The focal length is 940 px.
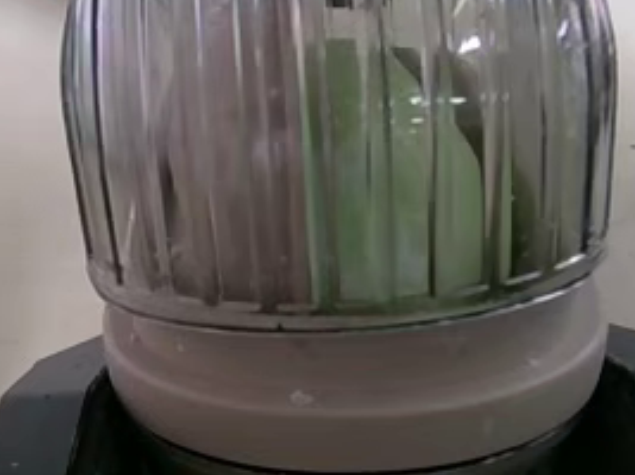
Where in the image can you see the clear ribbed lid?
(343,46)

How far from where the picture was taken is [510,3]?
2.62 inches

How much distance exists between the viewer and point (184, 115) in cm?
6.4

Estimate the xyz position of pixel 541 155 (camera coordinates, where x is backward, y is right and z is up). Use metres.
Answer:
(-0.066, 0.015, 0.006)

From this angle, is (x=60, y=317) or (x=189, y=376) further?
(x=60, y=317)

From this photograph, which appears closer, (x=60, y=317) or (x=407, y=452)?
(x=407, y=452)

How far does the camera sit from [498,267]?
66 mm

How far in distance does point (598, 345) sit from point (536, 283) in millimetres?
10

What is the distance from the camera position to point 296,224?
0.206 ft

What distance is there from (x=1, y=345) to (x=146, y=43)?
14.7 centimetres

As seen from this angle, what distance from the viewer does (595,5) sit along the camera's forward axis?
7.2cm

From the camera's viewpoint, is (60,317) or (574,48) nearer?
(574,48)

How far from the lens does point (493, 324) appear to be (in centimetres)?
6.7

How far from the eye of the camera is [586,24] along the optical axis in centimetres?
7.0

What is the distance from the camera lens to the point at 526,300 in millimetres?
68

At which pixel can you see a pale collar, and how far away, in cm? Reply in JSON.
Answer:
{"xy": [343, 376], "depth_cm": 6.5}

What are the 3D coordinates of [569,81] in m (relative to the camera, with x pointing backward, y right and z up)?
(-0.067, 0.018, 0.011)
